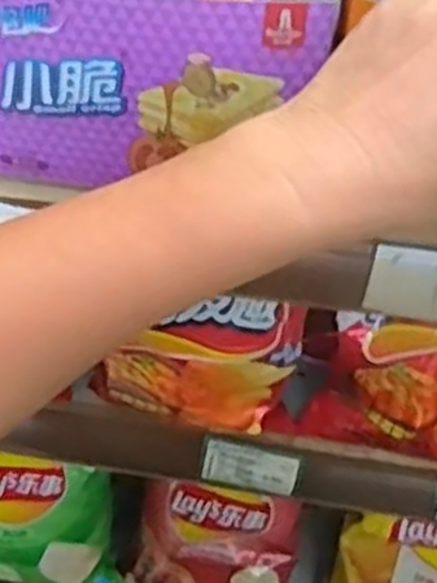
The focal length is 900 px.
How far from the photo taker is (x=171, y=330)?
1.627ft

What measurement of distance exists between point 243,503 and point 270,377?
9.47 inches

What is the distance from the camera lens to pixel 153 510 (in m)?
0.756

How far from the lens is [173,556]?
2.489 ft

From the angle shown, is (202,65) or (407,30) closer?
(407,30)

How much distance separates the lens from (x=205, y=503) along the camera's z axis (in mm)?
727

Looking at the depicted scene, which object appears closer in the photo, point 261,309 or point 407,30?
point 407,30

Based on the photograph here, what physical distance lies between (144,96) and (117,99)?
13mm

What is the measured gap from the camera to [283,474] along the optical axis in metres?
0.590

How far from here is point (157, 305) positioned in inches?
11.86

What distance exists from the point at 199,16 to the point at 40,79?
0.267 ft

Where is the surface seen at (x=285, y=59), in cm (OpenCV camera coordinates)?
(2.8, -9.7, 37.4)

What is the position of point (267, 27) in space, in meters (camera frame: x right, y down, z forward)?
(0.020, -0.108, 0.363)

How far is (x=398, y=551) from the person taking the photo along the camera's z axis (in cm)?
73.5

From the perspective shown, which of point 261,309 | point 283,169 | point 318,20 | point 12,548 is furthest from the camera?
point 12,548

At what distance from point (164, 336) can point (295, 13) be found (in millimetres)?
205

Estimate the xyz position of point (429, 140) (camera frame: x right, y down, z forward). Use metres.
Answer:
(0.068, -0.048, 0.291)

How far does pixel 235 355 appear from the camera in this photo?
498mm

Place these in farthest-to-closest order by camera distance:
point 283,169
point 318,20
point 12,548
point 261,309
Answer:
1. point 12,548
2. point 261,309
3. point 318,20
4. point 283,169

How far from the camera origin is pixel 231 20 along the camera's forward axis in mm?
361

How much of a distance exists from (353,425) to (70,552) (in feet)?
0.986

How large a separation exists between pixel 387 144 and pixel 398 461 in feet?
1.088

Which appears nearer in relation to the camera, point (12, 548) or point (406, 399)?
point (406, 399)
